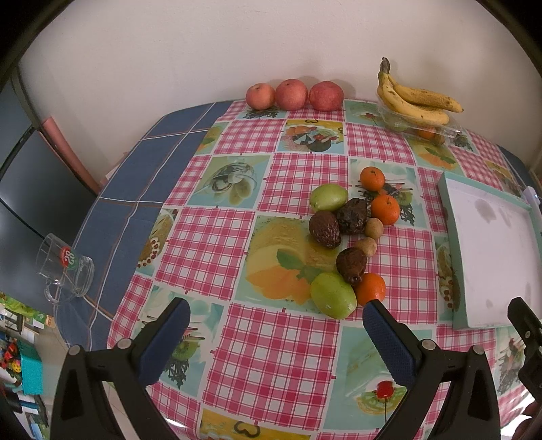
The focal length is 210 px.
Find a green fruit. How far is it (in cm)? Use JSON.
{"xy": [333, 294], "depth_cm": 18.4}
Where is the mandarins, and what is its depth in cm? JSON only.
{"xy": [384, 210], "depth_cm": 22.3}
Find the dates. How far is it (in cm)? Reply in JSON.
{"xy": [352, 216], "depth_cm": 22.3}
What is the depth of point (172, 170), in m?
0.367
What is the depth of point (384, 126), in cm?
35.0
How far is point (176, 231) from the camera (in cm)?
28.7
